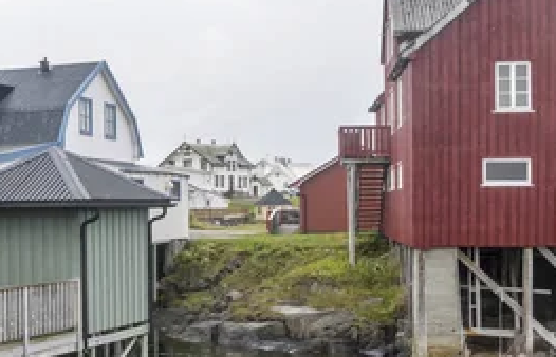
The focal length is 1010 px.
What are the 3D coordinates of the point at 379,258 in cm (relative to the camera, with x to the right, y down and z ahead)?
(364, 292, 3696)

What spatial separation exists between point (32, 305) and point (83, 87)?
21.5 m

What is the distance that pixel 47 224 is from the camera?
64.5ft

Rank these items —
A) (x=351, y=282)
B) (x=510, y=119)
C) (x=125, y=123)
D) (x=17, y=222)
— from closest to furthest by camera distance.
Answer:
(x=17, y=222), (x=510, y=119), (x=351, y=282), (x=125, y=123)

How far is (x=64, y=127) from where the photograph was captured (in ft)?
121

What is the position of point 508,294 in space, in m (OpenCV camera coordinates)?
(6.95, 3.56, 31.44)

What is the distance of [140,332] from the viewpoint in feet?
71.7

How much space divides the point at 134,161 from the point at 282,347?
604 inches

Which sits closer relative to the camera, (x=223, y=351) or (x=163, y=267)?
(x=223, y=351)

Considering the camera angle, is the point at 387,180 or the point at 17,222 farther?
the point at 387,180

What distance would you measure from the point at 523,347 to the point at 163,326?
13.7 meters

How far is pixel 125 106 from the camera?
43244 mm

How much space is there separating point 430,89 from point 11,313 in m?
14.8

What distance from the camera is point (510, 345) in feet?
98.0

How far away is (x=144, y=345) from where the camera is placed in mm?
22106

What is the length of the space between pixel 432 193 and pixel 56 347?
13.2 meters

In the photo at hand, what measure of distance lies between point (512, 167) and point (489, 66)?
111 inches

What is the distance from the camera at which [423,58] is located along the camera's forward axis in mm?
28446

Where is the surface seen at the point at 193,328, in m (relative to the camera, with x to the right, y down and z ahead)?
(-3.01, 5.38, 35.80)

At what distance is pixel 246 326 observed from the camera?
112 ft

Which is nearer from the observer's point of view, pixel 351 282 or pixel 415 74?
pixel 415 74

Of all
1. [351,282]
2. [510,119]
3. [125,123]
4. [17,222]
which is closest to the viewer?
[17,222]

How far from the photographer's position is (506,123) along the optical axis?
2836 cm
